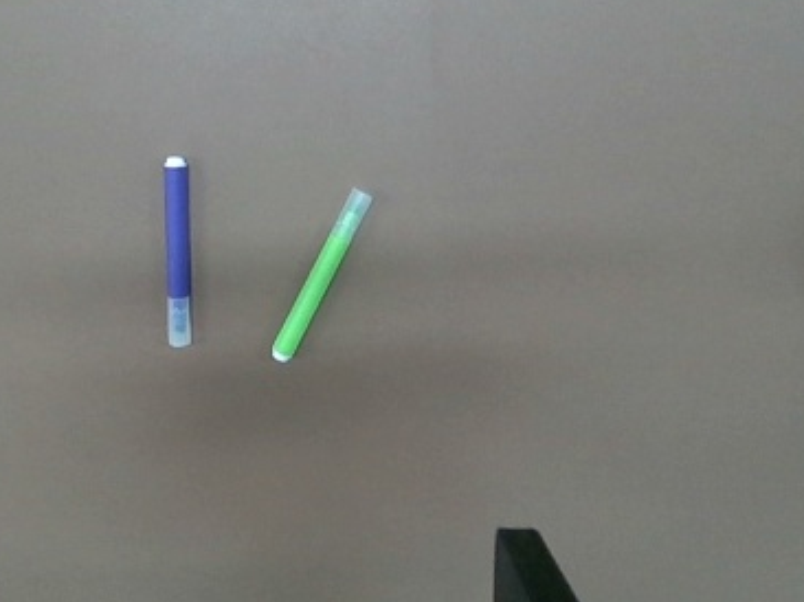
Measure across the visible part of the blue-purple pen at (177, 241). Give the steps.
Actual size ~ 13.3 cm
Edge pixels: (176, 156), (180, 345)
Size in pixels = sqrt((180 - 176)**2 + (345 - 156)**2) = 189 px
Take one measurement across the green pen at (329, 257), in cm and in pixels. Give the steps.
Actual size ~ 13.1 cm
Edge pixels: (278, 361), (362, 192)
Size in pixels = sqrt((362 - 278)**2 + (361 - 192)**2) = 189 px
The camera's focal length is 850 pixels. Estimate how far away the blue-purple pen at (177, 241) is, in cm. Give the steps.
Depth = focal length * actual size / size in pixels = 850 * 13.3 / 189 = 59.8 cm
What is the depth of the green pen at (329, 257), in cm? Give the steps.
Depth = focal length * actual size / size in pixels = 850 * 13.1 / 189 = 58.9 cm
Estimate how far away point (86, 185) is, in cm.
58.7
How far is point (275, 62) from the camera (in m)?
0.568
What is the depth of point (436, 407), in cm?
60.7
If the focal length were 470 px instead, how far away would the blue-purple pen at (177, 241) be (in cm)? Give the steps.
Depth = focal length * actual size / size in pixels = 470 * 13.3 / 189 = 33.1 cm
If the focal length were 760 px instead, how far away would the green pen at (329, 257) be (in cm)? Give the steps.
Depth = focal length * actual size / size in pixels = 760 * 13.1 / 189 = 52.7 cm
